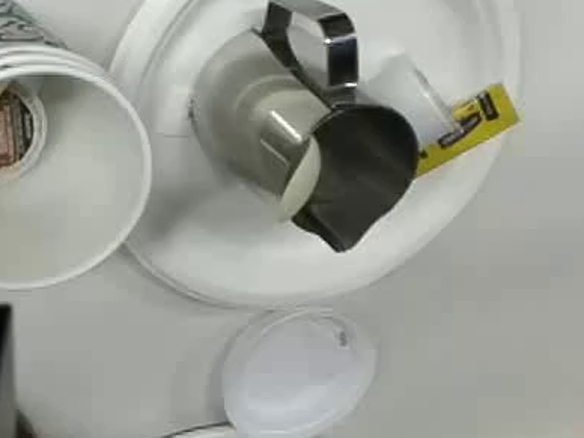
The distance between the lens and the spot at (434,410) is 0.73 metres.
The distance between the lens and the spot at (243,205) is 0.58 metres.
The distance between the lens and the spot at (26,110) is 0.42 metres.
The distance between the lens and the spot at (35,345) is 0.57 metres.
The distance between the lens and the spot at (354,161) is 0.48 metres.
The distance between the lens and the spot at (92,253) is 0.40 metres.
